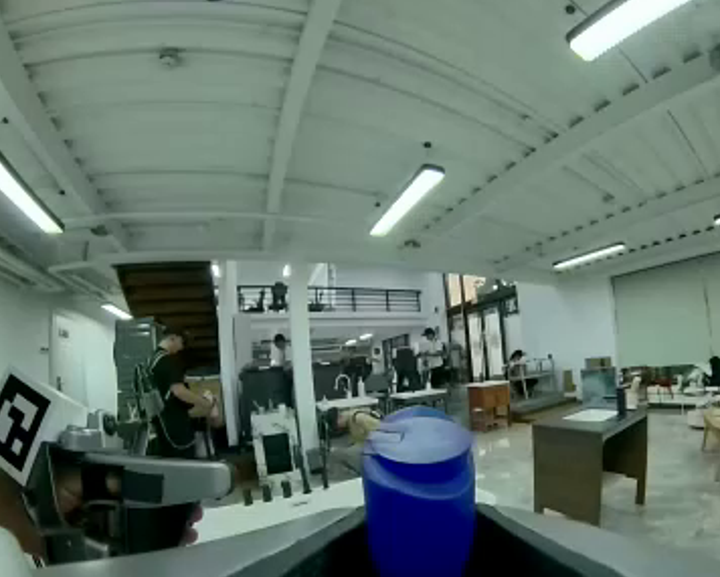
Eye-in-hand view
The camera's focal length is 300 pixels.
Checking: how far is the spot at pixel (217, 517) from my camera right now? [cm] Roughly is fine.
About 114 cm.
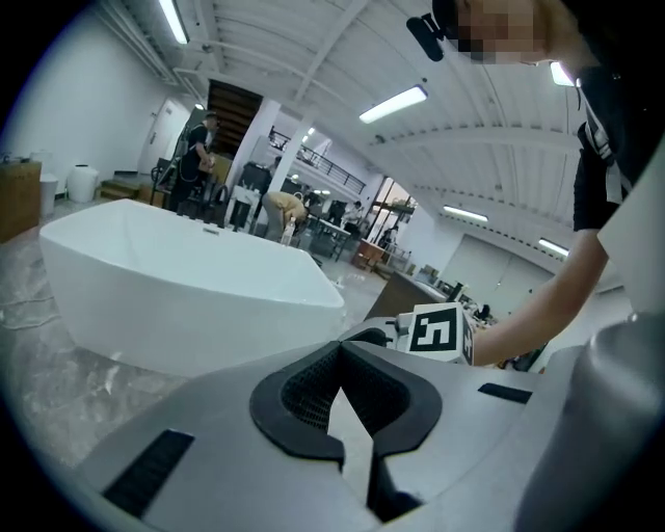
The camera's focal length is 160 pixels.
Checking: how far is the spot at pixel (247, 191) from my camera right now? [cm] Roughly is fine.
About 222 cm.
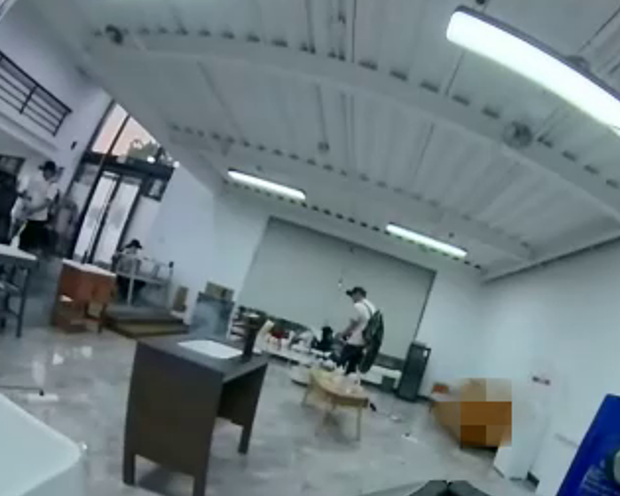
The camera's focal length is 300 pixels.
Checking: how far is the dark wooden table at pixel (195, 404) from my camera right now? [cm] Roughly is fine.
About 133 cm.
